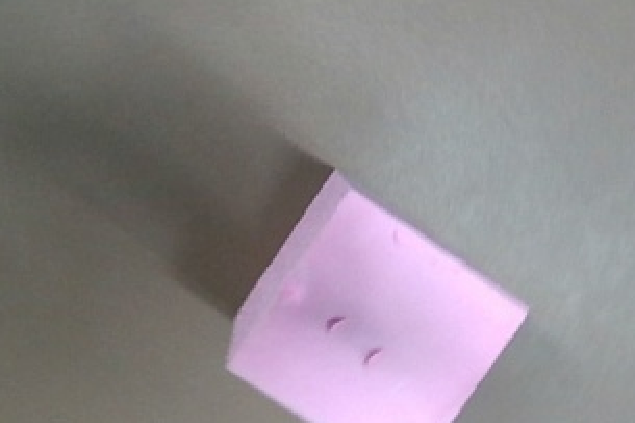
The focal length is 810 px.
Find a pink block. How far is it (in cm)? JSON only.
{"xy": [371, 332], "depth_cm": 21.9}
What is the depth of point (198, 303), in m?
0.27
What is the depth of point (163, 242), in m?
0.27
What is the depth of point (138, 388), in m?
0.27
